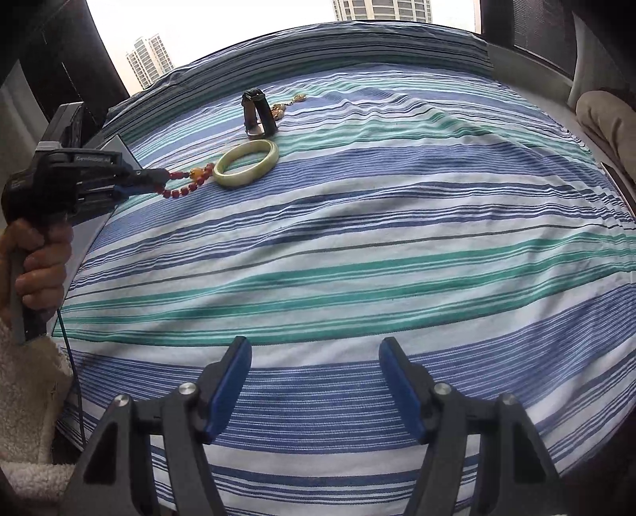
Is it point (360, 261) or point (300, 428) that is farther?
point (360, 261)

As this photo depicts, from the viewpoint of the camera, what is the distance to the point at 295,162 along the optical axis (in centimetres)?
23.6

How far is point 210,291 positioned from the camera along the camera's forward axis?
0.572ft

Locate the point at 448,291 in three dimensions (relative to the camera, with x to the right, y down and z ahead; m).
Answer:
(0.086, 0.011, 0.139)

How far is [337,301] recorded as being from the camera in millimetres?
151

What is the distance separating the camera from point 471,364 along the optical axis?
113 mm

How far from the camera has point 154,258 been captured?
0.210 m

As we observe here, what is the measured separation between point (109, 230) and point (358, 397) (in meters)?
0.392

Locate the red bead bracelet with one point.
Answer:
[185,187]

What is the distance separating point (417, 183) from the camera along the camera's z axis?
0.186 metres

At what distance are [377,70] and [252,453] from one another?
2.134 feet

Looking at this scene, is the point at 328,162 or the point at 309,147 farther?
the point at 309,147

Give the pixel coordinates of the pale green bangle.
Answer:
(247, 163)

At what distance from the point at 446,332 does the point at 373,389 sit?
5.5cm

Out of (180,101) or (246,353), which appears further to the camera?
(180,101)

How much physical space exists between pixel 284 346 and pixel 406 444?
93 mm

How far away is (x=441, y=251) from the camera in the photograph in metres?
0.154

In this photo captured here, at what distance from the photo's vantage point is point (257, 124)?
11.52 inches

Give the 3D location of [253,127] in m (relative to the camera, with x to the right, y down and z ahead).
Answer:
(-0.085, -0.204, 0.289)
